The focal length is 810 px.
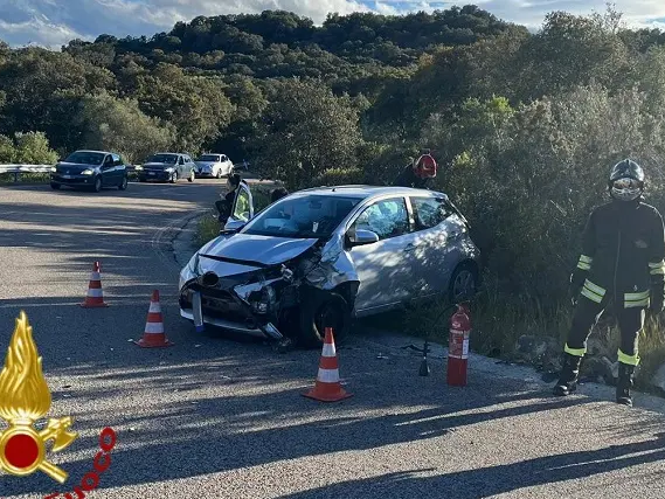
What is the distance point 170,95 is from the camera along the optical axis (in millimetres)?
58231

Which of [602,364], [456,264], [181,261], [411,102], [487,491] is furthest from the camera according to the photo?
[411,102]

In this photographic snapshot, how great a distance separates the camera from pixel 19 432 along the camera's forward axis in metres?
4.91

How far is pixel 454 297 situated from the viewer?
32.2ft

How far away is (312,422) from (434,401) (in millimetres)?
1170

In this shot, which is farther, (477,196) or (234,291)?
(477,196)

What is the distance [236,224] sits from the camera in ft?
33.8

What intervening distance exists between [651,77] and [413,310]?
23842 mm

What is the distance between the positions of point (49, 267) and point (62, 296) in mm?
2525

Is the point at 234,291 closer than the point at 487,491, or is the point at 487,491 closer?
the point at 487,491

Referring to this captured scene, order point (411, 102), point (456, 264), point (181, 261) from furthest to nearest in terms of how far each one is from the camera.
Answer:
1. point (411, 102)
2. point (181, 261)
3. point (456, 264)

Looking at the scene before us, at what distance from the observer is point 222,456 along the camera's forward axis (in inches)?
204

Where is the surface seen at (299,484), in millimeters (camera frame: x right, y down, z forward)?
(-189, 1367, 4727)

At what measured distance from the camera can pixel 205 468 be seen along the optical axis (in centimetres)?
496

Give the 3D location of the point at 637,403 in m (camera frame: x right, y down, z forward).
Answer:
(2.57, 1.30, 6.70)

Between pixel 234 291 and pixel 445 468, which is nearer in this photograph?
pixel 445 468

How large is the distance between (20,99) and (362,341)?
49452 millimetres

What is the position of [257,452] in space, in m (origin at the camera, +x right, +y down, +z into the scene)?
(-0.48, 1.31, 5.26)

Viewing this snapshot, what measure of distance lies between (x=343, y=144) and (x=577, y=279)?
48.2ft

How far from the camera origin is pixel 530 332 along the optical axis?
850cm

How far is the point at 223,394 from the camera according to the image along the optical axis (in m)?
6.54

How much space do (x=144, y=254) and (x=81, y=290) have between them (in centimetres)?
421

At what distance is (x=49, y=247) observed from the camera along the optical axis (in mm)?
14899
